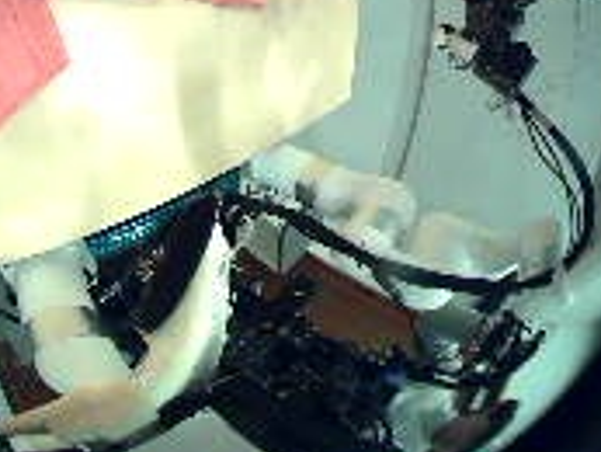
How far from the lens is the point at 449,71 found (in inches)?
35.99

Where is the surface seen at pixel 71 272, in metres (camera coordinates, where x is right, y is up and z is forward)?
(-0.267, -0.099, 0.285)

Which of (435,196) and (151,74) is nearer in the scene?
(151,74)

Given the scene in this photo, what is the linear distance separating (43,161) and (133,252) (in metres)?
0.274

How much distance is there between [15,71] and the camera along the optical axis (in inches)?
4.37

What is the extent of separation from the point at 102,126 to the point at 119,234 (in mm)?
220

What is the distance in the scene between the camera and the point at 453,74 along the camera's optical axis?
91.9 centimetres

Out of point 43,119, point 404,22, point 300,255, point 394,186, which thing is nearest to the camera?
point 43,119

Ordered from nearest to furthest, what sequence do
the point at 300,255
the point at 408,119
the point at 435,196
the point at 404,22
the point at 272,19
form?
the point at 272,19, the point at 404,22, the point at 408,119, the point at 435,196, the point at 300,255

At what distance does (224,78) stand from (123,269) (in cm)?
39.3

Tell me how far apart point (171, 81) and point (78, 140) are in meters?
0.131

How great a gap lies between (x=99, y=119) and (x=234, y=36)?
0.708 ft

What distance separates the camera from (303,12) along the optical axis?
376mm

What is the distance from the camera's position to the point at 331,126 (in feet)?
4.372

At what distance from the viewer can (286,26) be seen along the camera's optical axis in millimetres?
358

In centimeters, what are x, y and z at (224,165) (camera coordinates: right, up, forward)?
(-12.3, 9.4, 42.4)

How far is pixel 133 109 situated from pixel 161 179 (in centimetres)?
11.6

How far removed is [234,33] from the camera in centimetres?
28.1

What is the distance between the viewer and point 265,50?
351 millimetres

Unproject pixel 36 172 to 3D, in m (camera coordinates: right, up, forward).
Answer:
(-0.259, 0.016, 0.191)

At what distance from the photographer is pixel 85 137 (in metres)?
0.210

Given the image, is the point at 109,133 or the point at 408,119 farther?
the point at 408,119

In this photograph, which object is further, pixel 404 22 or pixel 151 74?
pixel 404 22
